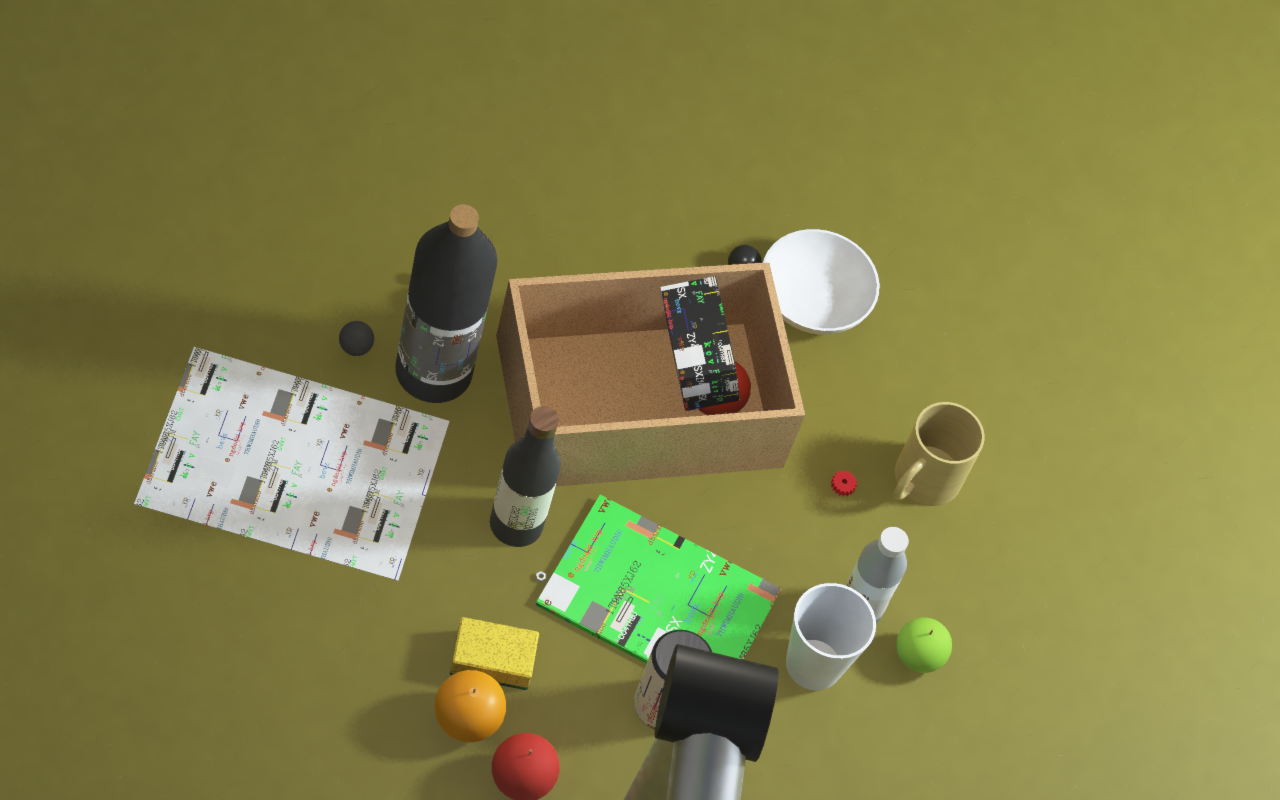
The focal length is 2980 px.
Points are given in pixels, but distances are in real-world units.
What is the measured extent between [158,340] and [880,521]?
0.835m

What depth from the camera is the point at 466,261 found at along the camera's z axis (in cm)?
313.3

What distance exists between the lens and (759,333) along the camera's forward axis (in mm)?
3402

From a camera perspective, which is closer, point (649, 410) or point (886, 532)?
point (886, 532)

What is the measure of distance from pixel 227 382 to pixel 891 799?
2.832ft

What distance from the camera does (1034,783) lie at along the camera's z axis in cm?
322.8

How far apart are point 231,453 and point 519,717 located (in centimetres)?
43.7

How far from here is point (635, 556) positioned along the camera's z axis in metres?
3.280

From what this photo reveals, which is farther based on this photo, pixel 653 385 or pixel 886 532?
pixel 653 385

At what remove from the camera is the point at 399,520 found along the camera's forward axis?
3.266 m

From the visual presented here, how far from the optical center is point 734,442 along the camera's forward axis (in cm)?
330.3

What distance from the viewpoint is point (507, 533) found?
3.251 meters

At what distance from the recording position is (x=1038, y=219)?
3.614 m

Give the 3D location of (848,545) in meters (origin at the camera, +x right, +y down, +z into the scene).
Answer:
(0.233, 0.163, 3.341)

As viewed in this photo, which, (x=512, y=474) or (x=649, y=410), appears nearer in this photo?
(x=512, y=474)

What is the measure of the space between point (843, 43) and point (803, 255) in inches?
13.34

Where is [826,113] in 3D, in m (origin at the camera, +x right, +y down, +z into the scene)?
(0.228, -0.350, 3.644)
